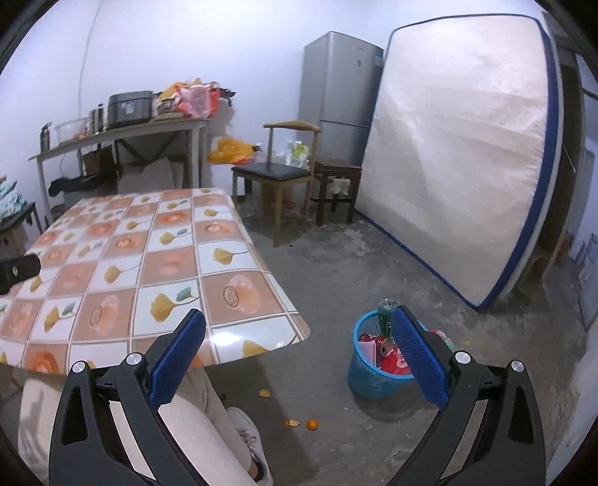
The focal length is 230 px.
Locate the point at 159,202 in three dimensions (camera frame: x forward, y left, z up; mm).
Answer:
(564, 386, 124)

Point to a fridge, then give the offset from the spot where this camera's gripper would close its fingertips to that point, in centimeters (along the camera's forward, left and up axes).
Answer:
[336,93], offset (147.8, -33.7, 132.0)

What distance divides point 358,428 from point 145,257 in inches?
27.11

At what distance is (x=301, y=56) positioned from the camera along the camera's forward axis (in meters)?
1.798

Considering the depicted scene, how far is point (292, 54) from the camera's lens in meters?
1.767

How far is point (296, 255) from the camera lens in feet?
4.205

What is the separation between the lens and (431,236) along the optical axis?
122.3cm

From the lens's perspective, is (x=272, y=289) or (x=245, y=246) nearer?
(x=272, y=289)

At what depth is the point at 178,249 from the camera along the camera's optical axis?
37.1cm

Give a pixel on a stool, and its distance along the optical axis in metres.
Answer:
(338, 167), 1.449 metres

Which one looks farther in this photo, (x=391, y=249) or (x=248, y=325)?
(x=391, y=249)

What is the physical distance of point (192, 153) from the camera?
3.228 feet

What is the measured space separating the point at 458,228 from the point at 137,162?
239.6 cm

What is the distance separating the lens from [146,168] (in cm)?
132.2

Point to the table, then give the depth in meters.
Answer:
[123, 261], 0.317 meters

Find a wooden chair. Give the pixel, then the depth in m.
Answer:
(278, 173), 1.260 m

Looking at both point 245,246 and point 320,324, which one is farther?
point 320,324

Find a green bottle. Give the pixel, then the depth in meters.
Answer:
(385, 312), 0.596 meters

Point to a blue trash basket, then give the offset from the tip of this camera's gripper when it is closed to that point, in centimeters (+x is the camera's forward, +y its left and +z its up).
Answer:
[360,381], offset (42.1, -18.0, -34.0)

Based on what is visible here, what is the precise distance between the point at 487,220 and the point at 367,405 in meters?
1.022

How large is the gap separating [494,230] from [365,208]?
1098 millimetres

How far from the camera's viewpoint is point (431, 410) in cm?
51.3

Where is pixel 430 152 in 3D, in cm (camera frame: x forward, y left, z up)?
(117.7, -83.7, 58.6)
